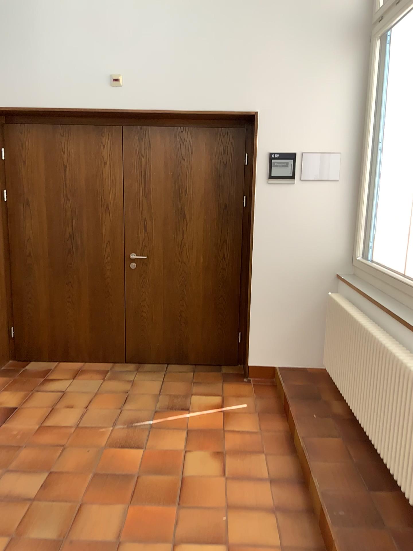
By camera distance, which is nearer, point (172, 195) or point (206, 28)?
point (206, 28)

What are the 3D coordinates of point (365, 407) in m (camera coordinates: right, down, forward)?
(0.92, 0.79, 2.63)

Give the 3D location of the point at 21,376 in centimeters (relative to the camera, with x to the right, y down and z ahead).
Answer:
(-154, 90, 383)

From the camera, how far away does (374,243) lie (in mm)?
3742

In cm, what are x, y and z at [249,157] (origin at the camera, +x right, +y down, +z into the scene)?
(38, -96, 393)

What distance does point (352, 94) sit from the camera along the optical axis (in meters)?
3.54

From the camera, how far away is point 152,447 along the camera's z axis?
9.32 feet

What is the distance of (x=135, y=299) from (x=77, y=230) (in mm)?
796

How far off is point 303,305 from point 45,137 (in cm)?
262

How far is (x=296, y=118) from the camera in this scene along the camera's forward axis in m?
3.58

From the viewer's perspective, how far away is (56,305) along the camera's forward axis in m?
4.17

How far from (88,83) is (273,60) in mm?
1446

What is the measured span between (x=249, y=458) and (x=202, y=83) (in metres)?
2.71

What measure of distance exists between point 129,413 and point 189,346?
3.56 feet

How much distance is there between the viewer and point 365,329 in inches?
104

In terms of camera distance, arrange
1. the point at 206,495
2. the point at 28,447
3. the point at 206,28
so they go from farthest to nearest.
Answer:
the point at 206,28
the point at 28,447
the point at 206,495

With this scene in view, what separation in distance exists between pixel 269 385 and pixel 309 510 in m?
1.47

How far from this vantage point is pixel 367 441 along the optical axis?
8.89 ft

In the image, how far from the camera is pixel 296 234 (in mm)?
3746

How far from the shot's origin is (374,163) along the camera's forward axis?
3.62m

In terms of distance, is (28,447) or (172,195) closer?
(28,447)

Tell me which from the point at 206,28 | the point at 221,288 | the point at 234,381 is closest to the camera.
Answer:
the point at 206,28

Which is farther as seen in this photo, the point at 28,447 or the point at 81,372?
the point at 81,372
